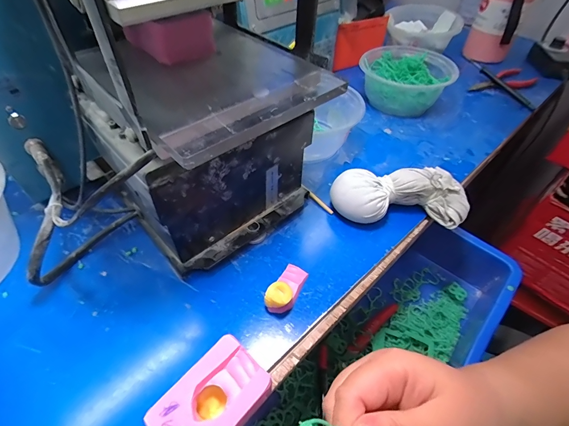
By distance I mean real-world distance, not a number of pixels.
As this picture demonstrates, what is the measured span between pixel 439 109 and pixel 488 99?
100 mm

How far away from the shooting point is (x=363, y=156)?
1.352ft

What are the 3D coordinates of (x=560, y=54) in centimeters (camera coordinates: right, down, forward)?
(49.9, -28.8, 58.0)

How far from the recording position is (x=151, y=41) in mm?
226

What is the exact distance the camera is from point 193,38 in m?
0.23

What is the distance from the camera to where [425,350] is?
0.39 meters

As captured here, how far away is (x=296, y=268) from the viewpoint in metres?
0.30

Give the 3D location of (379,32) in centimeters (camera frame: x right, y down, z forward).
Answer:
(16.7, -31.8, 56.3)

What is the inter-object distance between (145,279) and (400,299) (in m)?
0.32

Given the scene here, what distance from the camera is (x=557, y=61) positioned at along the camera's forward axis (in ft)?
1.87

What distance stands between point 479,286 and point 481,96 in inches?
12.19

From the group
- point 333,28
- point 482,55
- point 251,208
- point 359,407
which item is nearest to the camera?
point 359,407

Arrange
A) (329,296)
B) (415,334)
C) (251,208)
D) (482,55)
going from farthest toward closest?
1. (482,55)
2. (415,334)
3. (251,208)
4. (329,296)

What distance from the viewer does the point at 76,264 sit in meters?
0.30

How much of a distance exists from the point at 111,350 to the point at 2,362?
77 mm

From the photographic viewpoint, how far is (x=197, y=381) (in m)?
0.21

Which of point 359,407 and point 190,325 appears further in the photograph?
point 190,325

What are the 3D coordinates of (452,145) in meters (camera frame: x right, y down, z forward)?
(0.226, -0.091, 0.432)

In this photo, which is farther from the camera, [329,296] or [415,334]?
[415,334]

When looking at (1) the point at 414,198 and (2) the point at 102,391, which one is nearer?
(2) the point at 102,391

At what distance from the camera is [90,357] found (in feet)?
0.81

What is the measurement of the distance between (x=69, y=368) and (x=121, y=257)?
0.323ft
